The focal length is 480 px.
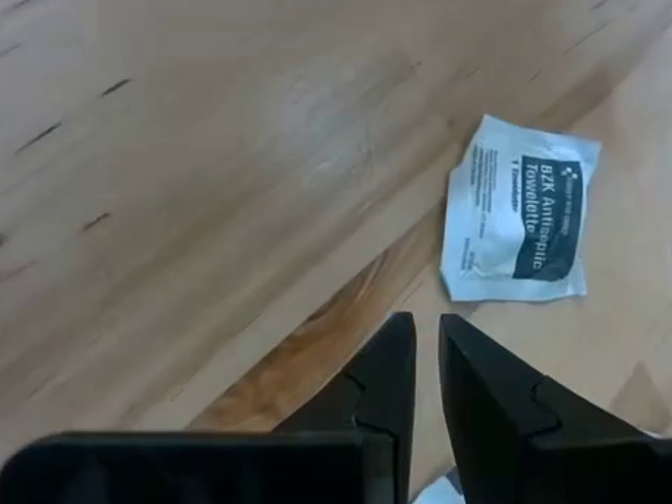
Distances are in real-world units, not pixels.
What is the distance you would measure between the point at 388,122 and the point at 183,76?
49 mm

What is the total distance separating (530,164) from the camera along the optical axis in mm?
134

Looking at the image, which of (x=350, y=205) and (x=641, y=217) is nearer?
(x=350, y=205)

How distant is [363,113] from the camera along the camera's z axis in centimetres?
11.7

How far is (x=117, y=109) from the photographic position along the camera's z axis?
0.099 m

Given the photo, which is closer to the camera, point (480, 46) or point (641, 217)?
point (480, 46)

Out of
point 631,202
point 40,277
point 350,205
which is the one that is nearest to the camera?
point 40,277

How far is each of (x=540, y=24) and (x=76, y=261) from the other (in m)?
0.137

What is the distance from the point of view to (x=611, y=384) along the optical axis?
0.502 ft

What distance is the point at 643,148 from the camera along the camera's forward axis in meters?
0.153

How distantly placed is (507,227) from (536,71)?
4.8cm

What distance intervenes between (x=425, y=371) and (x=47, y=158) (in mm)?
99

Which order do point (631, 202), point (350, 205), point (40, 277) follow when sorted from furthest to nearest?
point (631, 202) > point (350, 205) > point (40, 277)

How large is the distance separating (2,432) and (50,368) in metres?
0.014

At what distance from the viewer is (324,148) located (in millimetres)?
114

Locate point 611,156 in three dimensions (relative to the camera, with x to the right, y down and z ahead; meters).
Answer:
(0.091, -0.032, 0.148)

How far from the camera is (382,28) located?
0.118 meters

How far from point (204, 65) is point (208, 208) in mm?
31

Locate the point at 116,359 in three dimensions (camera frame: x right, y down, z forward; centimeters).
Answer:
(-4.5, 2.2, 10.1)

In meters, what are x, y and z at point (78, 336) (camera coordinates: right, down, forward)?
(-0.051, 0.017, 0.099)

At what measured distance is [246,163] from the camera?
0.109 metres

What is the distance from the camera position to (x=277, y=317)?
11.3 cm

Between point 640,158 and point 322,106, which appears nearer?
point 322,106
